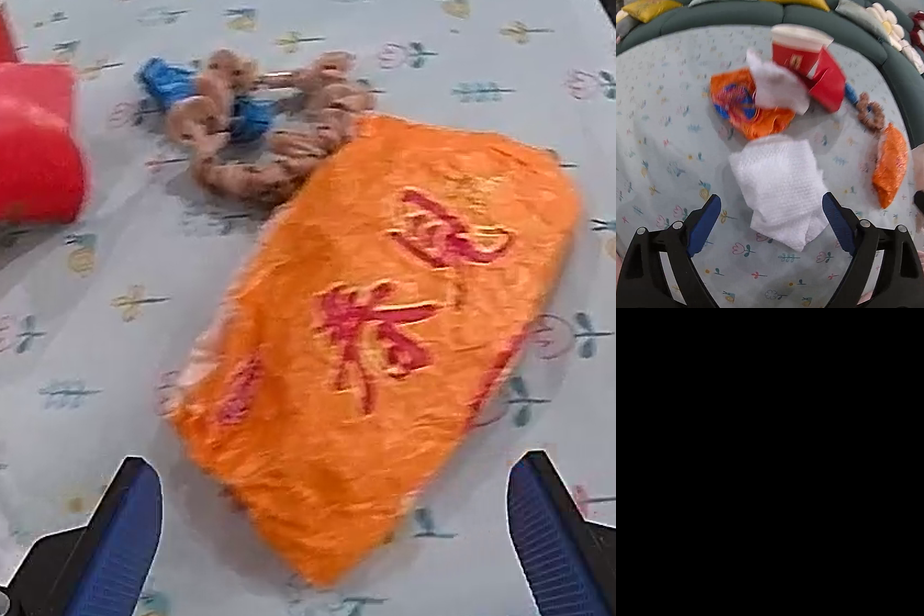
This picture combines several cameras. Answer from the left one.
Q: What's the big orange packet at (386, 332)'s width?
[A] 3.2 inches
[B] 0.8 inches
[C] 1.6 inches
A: [A]
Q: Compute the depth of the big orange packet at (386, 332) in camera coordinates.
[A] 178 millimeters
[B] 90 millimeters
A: [A]
